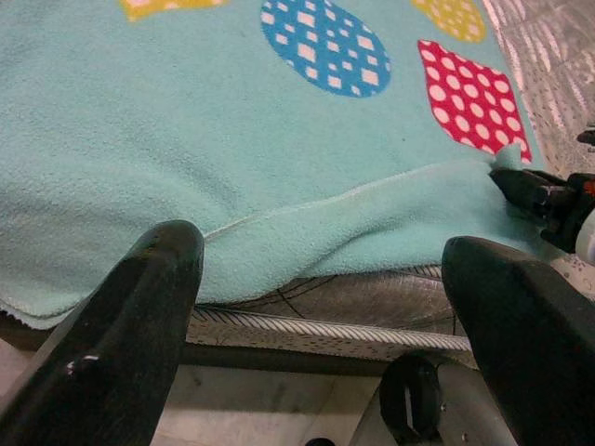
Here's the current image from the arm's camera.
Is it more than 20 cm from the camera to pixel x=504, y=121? yes
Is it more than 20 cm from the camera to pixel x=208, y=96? yes
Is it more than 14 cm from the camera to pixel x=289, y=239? yes
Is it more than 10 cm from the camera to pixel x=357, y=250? yes
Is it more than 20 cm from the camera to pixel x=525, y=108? yes
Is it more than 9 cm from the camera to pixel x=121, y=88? yes
